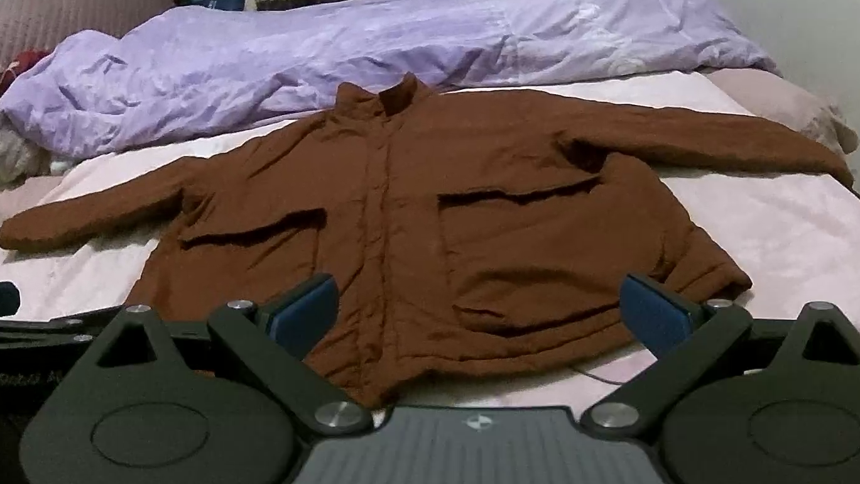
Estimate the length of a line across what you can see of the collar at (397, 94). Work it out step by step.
Real size ≈ 16.1 cm
Opposite edges: (335, 104), (431, 90)
Apparent size = √((431 - 335)² + (104 - 90)²) = 97 px
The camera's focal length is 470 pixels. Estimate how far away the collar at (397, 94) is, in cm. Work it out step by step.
Depth = focal length · real size / apparent size = 470 · 16.1 / 97 = 78.0 cm
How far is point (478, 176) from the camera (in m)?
0.52
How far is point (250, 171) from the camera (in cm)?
57.1
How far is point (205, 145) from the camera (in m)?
0.73
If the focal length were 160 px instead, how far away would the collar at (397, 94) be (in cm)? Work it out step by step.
Depth = focal length · real size / apparent size = 160 · 16.1 / 97 = 26.6 cm
